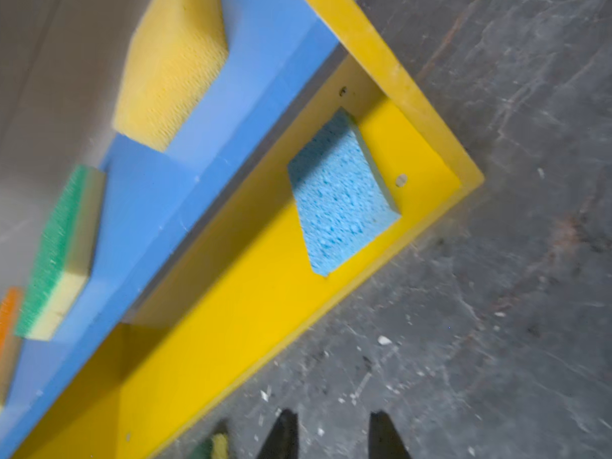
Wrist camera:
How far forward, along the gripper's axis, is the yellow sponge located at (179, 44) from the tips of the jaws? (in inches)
Still 4.6 in.

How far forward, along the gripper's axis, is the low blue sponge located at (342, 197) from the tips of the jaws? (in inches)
Still 7.0 in.

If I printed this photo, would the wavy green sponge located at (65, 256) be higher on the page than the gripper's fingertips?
Yes.

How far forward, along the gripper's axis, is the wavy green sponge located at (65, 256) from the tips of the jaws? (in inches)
Still 5.1 in.

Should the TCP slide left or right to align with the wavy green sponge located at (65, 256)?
Left, judging by the image.

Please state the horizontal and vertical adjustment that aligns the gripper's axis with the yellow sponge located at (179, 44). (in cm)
The gripper should go 7.6 cm left and 9.1 cm up.

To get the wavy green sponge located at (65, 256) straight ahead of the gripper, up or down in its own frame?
Move down.

